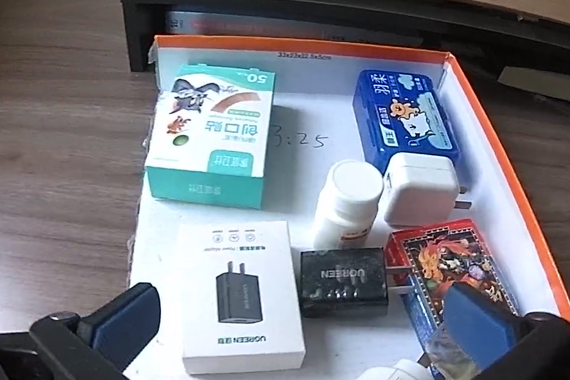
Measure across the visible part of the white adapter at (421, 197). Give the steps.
Real size ≈ 4.2 cm
Edges: (419, 224), (425, 154)
Size in the image = √((425 - 419)² + (224 - 154)²) = 70 px
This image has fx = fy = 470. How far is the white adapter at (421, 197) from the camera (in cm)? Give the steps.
Depth = focal length · real size / size in the image = 470 · 4.2 / 70 = 28.2 cm
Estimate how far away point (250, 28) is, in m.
0.38
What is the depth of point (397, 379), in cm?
18.8
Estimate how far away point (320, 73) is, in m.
0.35
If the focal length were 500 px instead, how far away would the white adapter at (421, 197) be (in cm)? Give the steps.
Depth = focal length · real size / size in the image = 500 · 4.2 / 70 = 30.0 cm
